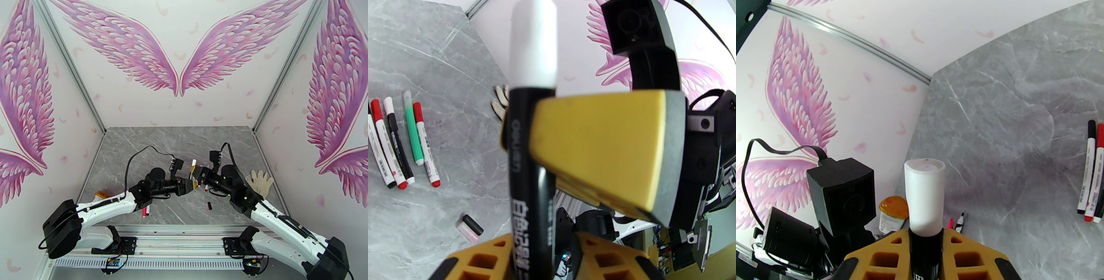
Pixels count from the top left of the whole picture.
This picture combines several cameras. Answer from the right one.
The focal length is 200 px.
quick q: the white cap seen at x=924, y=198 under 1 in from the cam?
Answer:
Nope.
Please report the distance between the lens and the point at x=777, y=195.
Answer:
Estimated at 54 cm.
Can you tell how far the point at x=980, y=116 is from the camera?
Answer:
Depth: 48 cm.
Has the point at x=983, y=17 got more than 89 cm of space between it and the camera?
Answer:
Nope.
